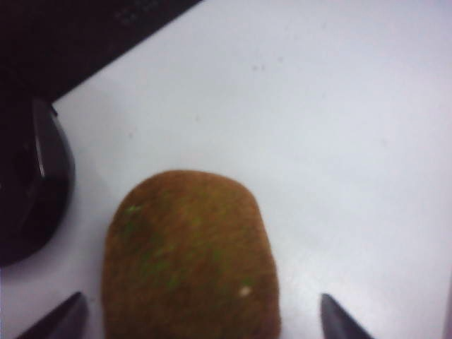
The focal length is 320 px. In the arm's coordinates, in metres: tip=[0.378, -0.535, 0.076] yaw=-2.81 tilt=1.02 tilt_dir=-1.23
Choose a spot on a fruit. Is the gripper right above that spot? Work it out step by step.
Fruit: at (191, 255)
Where the gripper would land: (200, 298)
Gap right in the picture ≈ -0.002 m
Gap up in the picture ≈ 0.009 m
Picture right, in the arm's axes = (cos(yaw), sin(yaw)) = (cos(-2.81), sin(-2.81)) = (-0.946, -0.326)
Picture up, in the arm's axes = (-sin(yaw), cos(yaw)) = (0.326, -0.946)
Move = gap right × picture right + gap up × picture up = -0.002 × (-0.946, -0.326) + 0.009 × (0.326, -0.946) = (0.005, -0.008) m
New position = tip + move = (0.378, -0.535) + (0.005, -0.008) = (0.383, -0.543) m
Length of the move = √(0.005² + (-0.008)²) = 0.009 m
Lined up (within 0.02 m)? 0.009 < 0.02, so yes
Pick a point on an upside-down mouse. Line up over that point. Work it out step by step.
Upside-down mouse: at (35, 191)
Where the gripper would land: (200, 298)
Gap right in the picture ≈ -0.057 m
Gap up in the picture ≈ 0.031 m
Picture right, in the arm's axes = (cos(yaw), sin(yaw)) = (cos(-2.81), sin(-2.81)) = (-0.946, -0.326)
Picture up, in the arm's axes = (-sin(yaw), cos(yaw)) = (0.326, -0.946)
Move = gap right × picture right + gap up × picture up = -0.057 × (-0.946, -0.326) + 0.031 × (0.326, -0.946) = (0.064, -0.011) m
New position = tip + move = (0.378, -0.535) + (0.064, -0.011) = (0.442, -0.546) m
Length of the move = √(0.064² + (-0.011)²) = 0.065 m
Lined up already (within 0.02 m)? 0.065 ≥ 0.02, so no
